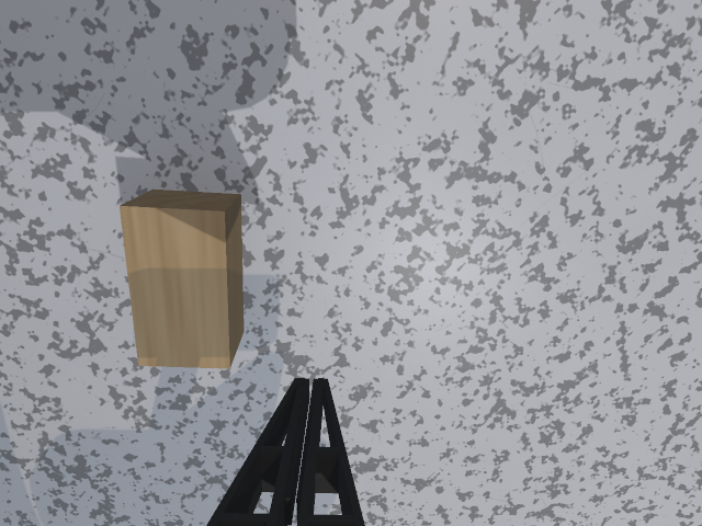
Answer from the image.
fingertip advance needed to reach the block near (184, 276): 0.055 m
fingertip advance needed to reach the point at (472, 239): 0.092 m
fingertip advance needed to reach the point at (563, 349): 0.095 m
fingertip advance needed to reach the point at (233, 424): 0.087 m
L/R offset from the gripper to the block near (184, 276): left: 0.054 m
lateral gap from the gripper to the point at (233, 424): left: 0.053 m
